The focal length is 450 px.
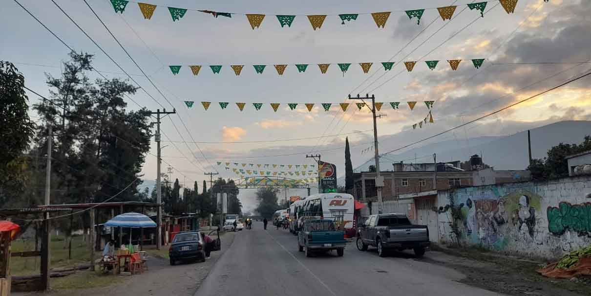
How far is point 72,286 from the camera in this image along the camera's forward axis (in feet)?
48.9

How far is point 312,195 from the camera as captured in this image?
1606 inches

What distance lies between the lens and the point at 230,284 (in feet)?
45.4

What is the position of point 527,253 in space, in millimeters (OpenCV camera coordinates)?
(9261, 4216, 18031)

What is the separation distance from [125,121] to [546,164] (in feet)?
148

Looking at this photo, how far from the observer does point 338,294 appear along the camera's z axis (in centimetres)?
1109

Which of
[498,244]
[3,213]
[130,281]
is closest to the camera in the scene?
[3,213]

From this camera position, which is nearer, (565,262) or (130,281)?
(565,262)

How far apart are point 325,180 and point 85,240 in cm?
3313

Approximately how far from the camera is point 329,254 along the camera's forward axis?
22.9 m

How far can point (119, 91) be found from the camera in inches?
1980

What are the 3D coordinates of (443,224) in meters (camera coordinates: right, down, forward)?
(8.63, 4.44, 26.27)

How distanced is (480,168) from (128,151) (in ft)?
161

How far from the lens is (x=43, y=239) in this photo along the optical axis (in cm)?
1402

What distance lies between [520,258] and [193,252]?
14.3 metres

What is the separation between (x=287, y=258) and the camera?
70.5 ft

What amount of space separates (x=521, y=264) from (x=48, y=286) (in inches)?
634

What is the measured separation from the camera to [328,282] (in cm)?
1327

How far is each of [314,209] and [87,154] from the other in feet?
79.0

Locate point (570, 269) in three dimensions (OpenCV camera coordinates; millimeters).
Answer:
(7862, 3460, 12891)

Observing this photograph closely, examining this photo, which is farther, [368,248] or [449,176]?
[449,176]

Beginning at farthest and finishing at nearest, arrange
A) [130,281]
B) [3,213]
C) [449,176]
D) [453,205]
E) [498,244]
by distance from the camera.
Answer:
[449,176] > [453,205] > [498,244] > [130,281] > [3,213]

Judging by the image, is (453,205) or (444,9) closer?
(444,9)
